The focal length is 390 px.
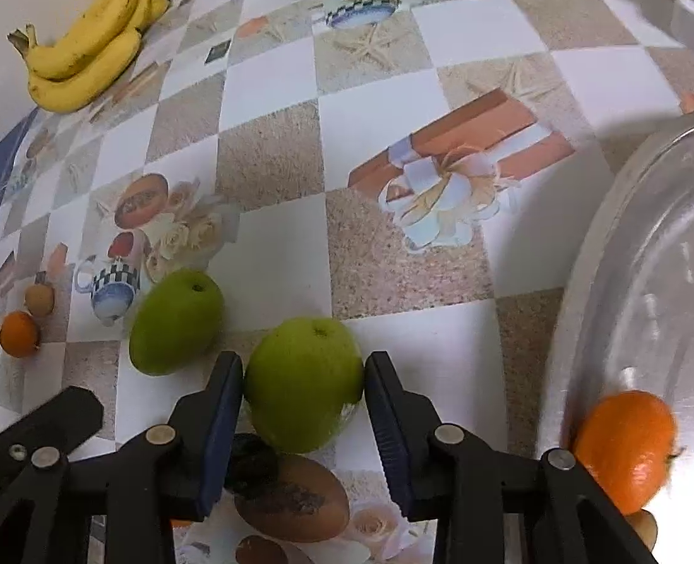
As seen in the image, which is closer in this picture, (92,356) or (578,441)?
(578,441)

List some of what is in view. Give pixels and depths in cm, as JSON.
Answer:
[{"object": "tabletop", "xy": [365, 82], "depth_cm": 19.2}, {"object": "green apple", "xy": [305, 385], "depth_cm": 11.6}]

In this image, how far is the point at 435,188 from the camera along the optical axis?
0.16 m

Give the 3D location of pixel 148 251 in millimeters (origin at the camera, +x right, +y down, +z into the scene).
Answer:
(-120, -18, 212)

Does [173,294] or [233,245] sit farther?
[233,245]

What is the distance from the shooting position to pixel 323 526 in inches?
5.35

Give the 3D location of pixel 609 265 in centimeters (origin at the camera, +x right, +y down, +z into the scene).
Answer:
(8.8, -0.4, 10.8)

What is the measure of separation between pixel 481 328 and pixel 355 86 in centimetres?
14.1

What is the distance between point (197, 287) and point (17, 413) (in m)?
0.24

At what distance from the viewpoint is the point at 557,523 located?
0.05 meters

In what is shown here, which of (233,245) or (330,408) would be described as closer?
(330,408)

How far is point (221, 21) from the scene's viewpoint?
0.27 metres

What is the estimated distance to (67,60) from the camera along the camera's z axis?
0.27 meters

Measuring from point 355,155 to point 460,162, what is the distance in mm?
51

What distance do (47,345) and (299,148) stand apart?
0.24m

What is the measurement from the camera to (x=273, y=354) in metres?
0.12

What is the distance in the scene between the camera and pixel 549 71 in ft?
0.52

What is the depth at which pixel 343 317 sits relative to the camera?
16.1 centimetres
